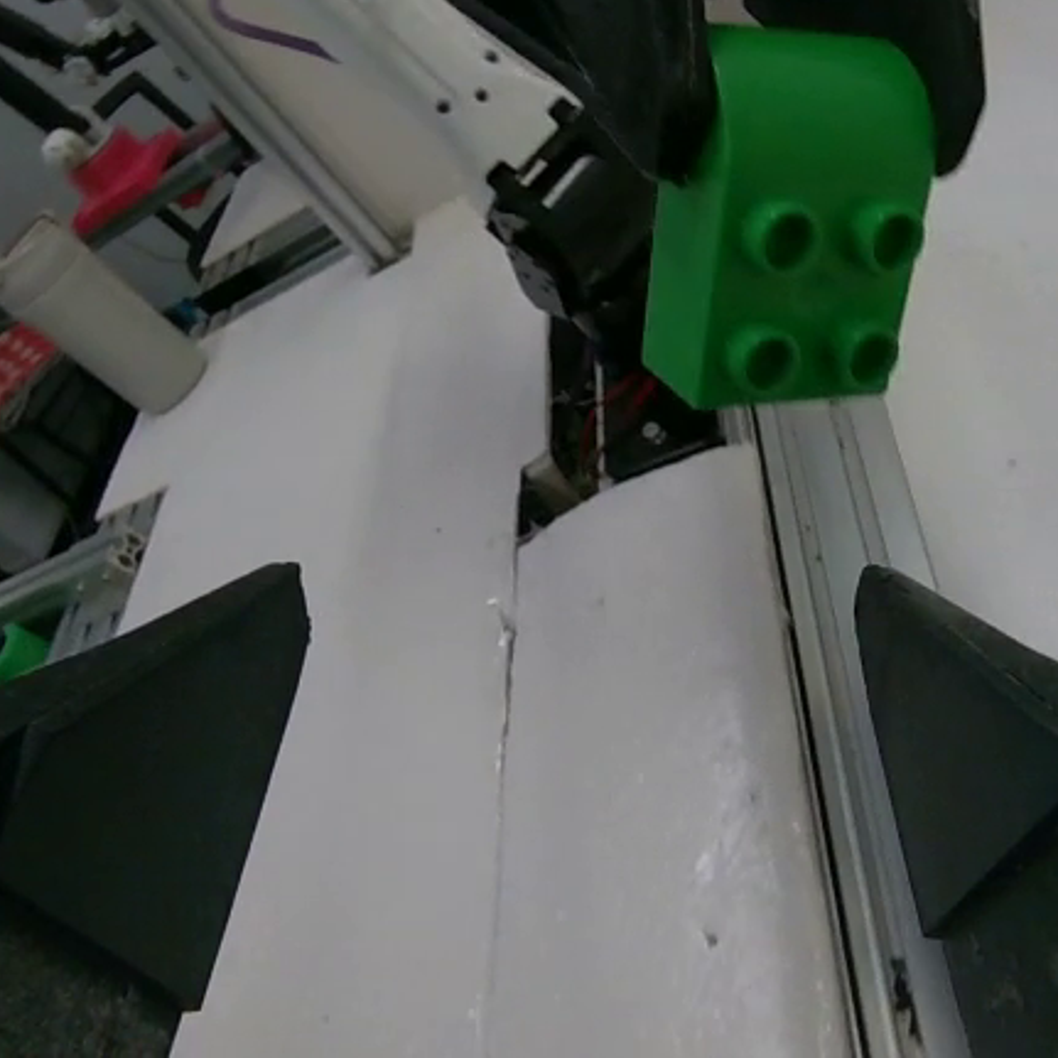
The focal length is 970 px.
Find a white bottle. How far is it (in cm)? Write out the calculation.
Position in the image: (92, 327)
Edges: (64, 351), (119, 279)
Apparent size = √((119 − 64)² + (351 − 279)²) = 91 px
Actual size ≈ 7.8 cm
Distance = focal length × actual size / apparent size = 970 × 7.8 / 91 = 83.1 cm
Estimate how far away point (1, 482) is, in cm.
256.5
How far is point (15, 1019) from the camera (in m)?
0.080
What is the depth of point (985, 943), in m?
0.096
